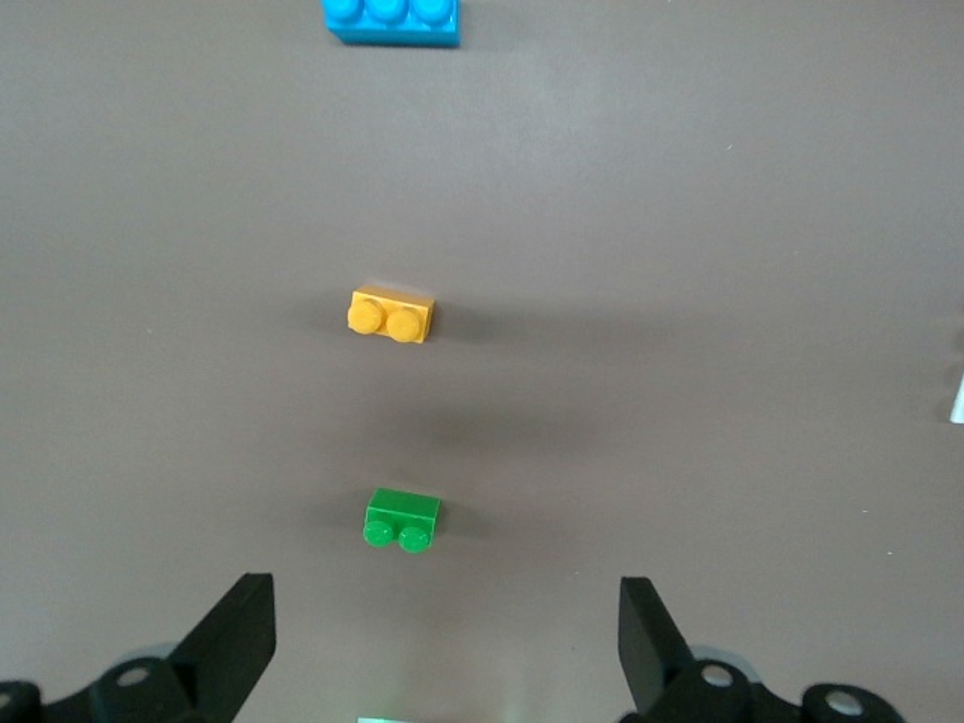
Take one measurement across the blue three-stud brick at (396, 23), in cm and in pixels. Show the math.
Real size ≈ 9.4 cm
Endpoints: (327, 23), (458, 23)
Apparent size = 458 - 327 = 131 px
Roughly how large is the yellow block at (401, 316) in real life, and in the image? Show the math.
Real size ≈ 6.5 cm
Endpoints: (350, 306), (430, 323)
Apparent size = √((430 - 350)² + (323 - 306)²) = 82 px
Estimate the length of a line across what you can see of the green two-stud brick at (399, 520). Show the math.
Real size ≈ 6.3 cm
Endpoints: (366, 514), (434, 527)
Apparent size = √((434 - 366)² + (527 - 514)²) = 69 px
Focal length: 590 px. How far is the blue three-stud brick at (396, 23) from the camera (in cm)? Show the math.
Depth = focal length × real size / apparent size = 590 × 9.4 / 131 = 42.3 cm
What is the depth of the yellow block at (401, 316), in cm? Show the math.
Depth = focal length × real size / apparent size = 590 × 6.5 / 82 = 46.8 cm
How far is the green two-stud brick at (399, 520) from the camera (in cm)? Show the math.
Depth = focal length × real size / apparent size = 590 × 6.3 / 69 = 53.9 cm
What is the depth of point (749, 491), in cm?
55.0
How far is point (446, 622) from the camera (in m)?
0.607
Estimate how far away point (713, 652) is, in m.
0.605
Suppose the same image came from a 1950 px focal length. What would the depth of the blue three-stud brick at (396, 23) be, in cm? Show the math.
Depth = focal length × real size / apparent size = 1950 × 9.4 / 131 = 139.9 cm
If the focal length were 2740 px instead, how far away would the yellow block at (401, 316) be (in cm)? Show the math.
Depth = focal length × real size / apparent size = 2740 × 6.5 / 82 = 217.2 cm
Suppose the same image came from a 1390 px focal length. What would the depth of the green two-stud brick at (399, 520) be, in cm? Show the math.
Depth = focal length × real size / apparent size = 1390 × 6.3 / 69 = 126.9 cm
